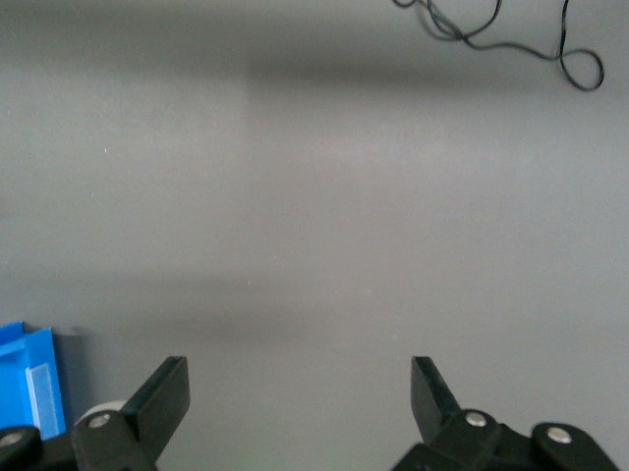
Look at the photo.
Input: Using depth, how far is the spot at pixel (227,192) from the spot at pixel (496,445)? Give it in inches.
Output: 21 in.
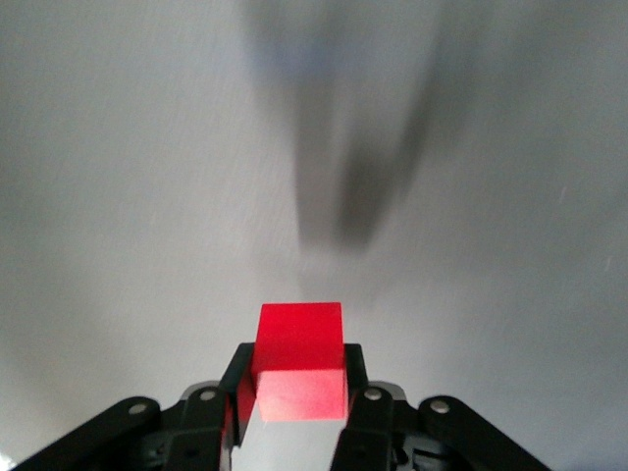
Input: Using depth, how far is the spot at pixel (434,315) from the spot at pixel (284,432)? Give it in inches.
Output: 8 in.
